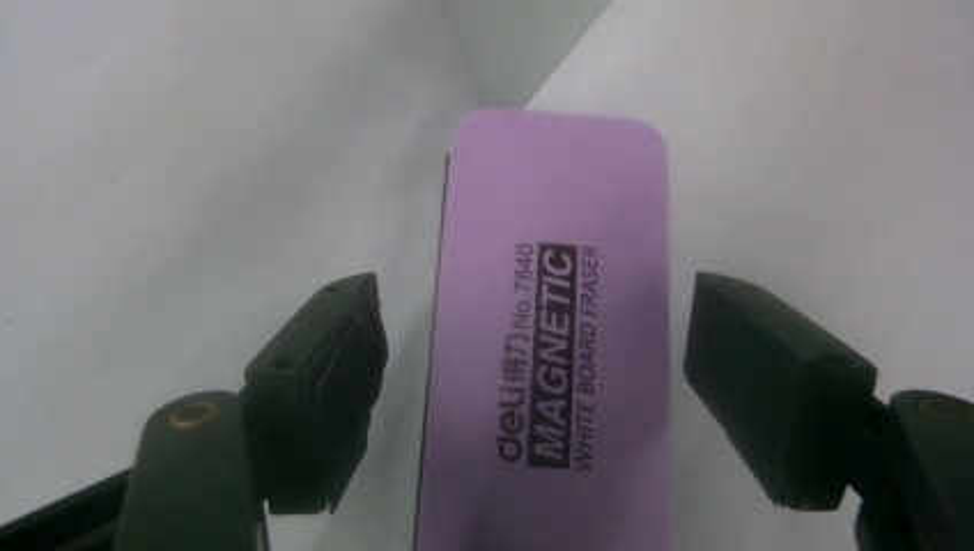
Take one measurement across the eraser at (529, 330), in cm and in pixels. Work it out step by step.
True size ~ 5.0 cm
Edges: (435, 330), (667, 330)
Size in pixels = 667 - 435 = 232 px
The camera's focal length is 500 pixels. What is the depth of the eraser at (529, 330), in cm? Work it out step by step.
Depth = focal length * true size / size in pixels = 500 * 5.0 / 232 = 10.8 cm
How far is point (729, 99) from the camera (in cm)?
15.1
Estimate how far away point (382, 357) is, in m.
0.094
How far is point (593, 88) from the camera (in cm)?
15.0
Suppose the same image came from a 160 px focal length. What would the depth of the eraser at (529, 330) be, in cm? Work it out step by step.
Depth = focal length * true size / size in pixels = 160 * 5.0 / 232 = 3.4 cm
